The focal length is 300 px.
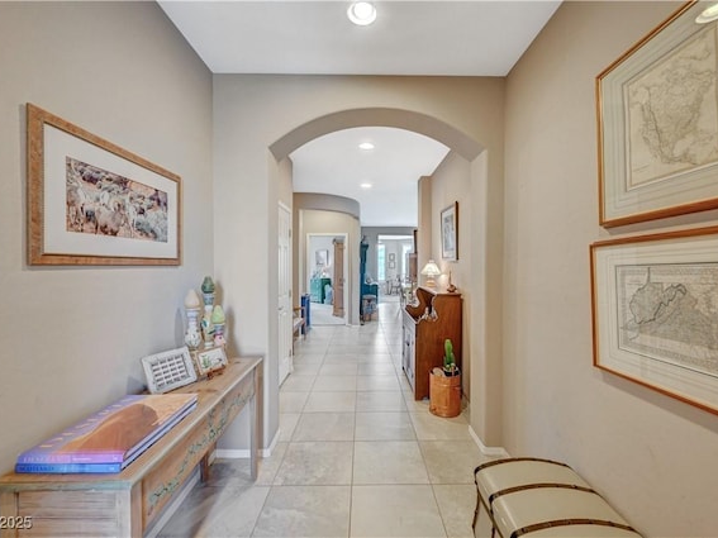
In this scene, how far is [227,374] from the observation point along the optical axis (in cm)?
185

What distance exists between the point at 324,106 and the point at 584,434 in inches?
99.6

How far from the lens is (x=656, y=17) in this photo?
1.03m

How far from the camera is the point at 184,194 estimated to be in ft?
6.37

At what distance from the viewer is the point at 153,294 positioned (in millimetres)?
1661

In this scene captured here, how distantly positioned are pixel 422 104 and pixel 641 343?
6.47 feet

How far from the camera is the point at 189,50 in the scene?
1968mm

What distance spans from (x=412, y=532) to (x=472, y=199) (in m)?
2.28

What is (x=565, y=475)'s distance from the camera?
137 centimetres

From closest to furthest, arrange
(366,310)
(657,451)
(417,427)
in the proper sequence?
(657,451), (417,427), (366,310)

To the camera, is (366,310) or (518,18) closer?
(518,18)

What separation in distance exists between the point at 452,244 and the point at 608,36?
2.45 m

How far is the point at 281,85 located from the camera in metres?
2.24

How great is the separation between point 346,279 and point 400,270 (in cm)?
862

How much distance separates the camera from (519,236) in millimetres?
2010

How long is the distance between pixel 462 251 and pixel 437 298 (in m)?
0.60

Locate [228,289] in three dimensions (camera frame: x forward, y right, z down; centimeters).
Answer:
(227, -97, 15)

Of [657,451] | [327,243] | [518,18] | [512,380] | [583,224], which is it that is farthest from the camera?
[327,243]

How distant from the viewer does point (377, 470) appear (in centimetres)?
212

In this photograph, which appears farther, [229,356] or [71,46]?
[229,356]

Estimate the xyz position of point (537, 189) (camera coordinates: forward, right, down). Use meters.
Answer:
(1.80, 1.09, -0.49)

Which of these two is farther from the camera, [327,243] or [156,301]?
[327,243]

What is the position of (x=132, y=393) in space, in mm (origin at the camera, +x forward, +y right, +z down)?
(1502, -1112, 611)
